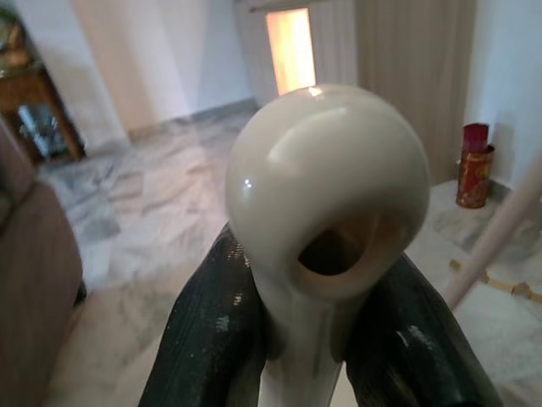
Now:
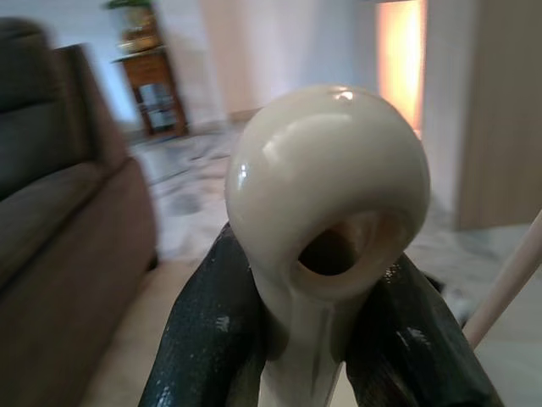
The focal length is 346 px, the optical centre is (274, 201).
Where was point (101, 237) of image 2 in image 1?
[23, 272]
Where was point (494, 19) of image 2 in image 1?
[371, 24]
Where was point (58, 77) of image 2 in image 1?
out of view
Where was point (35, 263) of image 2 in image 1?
out of view
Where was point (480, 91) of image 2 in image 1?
[370, 84]
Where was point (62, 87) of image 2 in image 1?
out of view
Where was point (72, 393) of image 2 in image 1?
out of view
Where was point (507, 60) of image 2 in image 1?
[385, 56]
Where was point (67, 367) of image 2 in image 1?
out of view
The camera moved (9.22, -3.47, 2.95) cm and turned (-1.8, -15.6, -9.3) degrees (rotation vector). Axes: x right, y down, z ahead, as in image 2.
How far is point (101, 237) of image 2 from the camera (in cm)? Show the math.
Match in image 1: (23, 272)
Lens distortion: small
With the camera's turn undone = (23, 272) rotated by (1.8, 15.6, 9.3) degrees = (140, 223)
Parallax in x = 140 - 101 = 39 px
Pixels from centre = 140 - 274 = -134 px
Depth = (focal length * move right - pixels from centre * move ahead) / parallax = (346 * 9.22 - (-134) * 2.95) / 39 = (3190.12 - (-395.3)) / 39 = 3585.42 / 39 = 91.9 cm
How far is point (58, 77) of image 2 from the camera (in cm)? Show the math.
Match in image 1: out of view, so can't triangulate
Estimated depth ≈ 89.2 cm
